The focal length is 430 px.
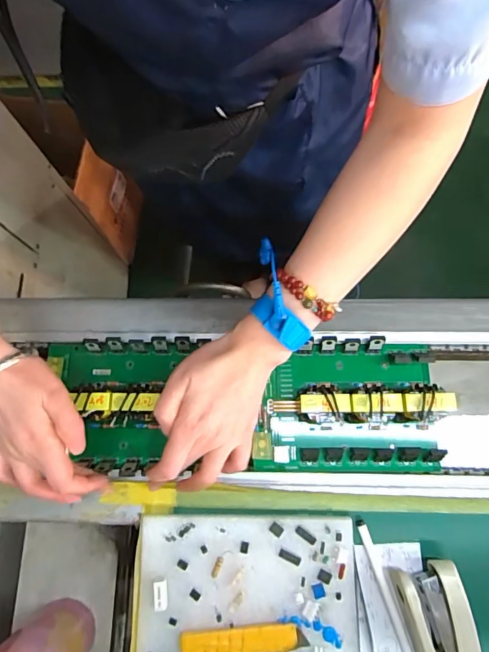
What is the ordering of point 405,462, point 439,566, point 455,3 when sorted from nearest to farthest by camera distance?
point 455,3, point 439,566, point 405,462

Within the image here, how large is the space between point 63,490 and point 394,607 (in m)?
0.294

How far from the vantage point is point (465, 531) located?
0.395 meters

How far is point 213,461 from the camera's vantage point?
35.1 cm

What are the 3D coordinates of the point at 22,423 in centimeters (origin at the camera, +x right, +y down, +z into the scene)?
(-16.7, 7.3, 33.1)

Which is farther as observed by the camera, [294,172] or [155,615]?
[294,172]

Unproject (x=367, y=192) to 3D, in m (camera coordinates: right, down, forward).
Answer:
(0.087, -0.094, 0.301)

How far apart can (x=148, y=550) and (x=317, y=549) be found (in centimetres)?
14.8

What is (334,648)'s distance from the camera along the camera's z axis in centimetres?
37.1

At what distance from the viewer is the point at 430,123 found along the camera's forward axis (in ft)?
0.916

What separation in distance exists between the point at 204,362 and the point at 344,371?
16.6 centimetres

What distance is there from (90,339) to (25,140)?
1.448 ft

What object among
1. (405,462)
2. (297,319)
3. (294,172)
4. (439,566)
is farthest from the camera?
(294,172)

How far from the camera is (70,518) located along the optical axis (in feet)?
1.377

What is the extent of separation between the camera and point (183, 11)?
0.231 m

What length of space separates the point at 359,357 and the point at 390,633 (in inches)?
9.40

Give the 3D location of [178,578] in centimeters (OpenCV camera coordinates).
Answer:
(-5.8, 21.9, 38.9)

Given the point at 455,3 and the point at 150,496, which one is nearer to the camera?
the point at 455,3

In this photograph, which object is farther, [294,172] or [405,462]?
[294,172]

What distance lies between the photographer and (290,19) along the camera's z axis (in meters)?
0.269

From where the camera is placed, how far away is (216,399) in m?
0.340

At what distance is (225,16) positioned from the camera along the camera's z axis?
242mm

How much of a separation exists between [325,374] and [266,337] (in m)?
0.131
